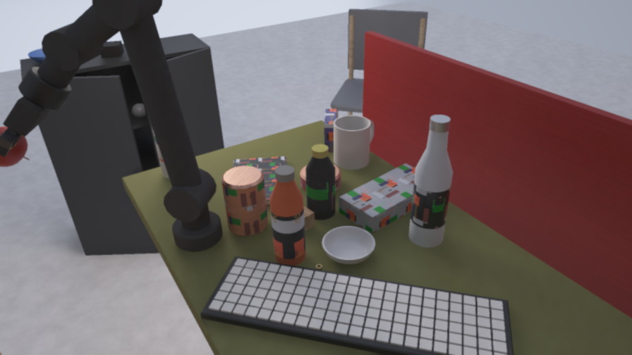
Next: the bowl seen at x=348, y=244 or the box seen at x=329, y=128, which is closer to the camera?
the bowl

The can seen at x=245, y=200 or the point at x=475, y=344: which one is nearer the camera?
the point at x=475, y=344

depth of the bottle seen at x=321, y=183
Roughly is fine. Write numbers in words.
eighty-six centimetres

